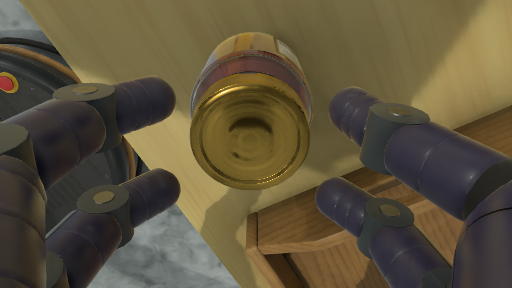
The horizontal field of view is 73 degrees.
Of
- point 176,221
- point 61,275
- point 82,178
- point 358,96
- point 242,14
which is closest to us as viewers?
point 61,275

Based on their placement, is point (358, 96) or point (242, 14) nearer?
point (358, 96)

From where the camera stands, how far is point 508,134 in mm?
235

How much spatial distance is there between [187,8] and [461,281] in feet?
0.72

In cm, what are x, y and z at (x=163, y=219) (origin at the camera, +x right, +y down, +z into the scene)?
(-33.9, 27.7, 126.3)

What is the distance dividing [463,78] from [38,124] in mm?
265

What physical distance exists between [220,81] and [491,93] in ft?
0.70

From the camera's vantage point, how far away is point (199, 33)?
0.777ft

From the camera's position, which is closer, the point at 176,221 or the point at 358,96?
the point at 358,96

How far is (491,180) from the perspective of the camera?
0.08 metres

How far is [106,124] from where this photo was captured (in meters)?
0.12

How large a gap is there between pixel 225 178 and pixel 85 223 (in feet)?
0.23

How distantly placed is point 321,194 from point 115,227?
0.287 ft

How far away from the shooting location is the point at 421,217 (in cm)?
29.7

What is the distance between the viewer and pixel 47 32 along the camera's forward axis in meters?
0.24

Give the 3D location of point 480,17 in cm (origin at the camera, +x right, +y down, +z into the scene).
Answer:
(15.0, -8.5, 23.1)

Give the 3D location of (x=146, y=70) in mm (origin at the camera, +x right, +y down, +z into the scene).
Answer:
(-79, -53, 249)

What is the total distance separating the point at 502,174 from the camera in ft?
0.27

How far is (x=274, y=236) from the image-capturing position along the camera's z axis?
265 millimetres

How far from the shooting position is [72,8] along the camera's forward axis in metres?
0.23

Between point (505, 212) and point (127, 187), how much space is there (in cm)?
12.8

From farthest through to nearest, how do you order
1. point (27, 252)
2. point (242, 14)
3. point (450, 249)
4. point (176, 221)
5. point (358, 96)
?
point (176, 221)
point (450, 249)
point (242, 14)
point (358, 96)
point (27, 252)

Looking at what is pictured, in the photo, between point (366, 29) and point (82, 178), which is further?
point (82, 178)
